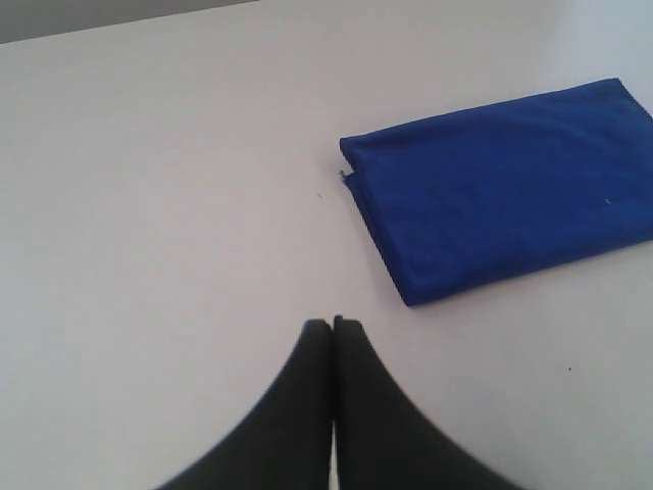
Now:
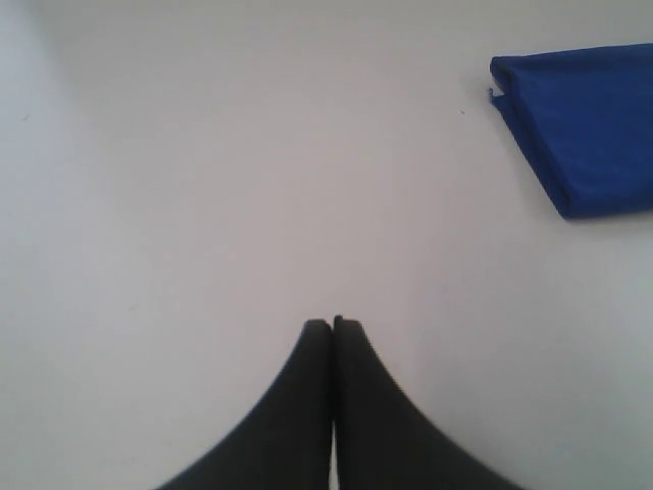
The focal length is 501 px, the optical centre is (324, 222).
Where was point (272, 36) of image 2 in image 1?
[128, 114]
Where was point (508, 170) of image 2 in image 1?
[361, 259]
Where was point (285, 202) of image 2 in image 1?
[165, 327]
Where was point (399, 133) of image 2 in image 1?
[265, 227]
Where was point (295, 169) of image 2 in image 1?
[171, 285]
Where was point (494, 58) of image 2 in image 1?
[341, 139]
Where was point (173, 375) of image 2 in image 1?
out of view
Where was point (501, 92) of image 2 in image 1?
[351, 169]
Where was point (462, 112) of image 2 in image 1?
[319, 195]
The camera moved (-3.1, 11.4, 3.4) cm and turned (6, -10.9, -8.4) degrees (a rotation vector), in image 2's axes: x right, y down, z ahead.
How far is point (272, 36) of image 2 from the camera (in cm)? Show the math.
Match in image 1: (128, 114)
Lens distortion: small
With the camera's turn undone = (128, 114) rotated by (-6, 10.9, 8.4) degrees = (246, 153)
Shift in y = 153 - 36 = 117 px
Pixels from centre = 153 - 222 = -69 px
Depth = (focal length · move down - pixels from centre · move ahead) / shift = (501 · 11.4 - (-69) · 3.4) / 117 = (5711.4 - (-234.6)) / 117 = 5946 / 117 = 50.8 cm
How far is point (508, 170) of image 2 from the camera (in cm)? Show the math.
Match in image 1: (361, 259)
Lens distortion: small
With the camera's turn undone = (361, 259) rotated by (-6, 10.9, 8.4) degrees = (450, 327)
Shift in y = 327 - 170 = 157 px
Pixels from centre = 327 - 222 = 105 px
Depth = (focal length · move down - pixels from centre · move ahead) / shift = (501 · 11.4 - 105 · 3.4) / 157 = (5711.4 - 357) / 157 = 5354.4 / 157 = 34.1 cm
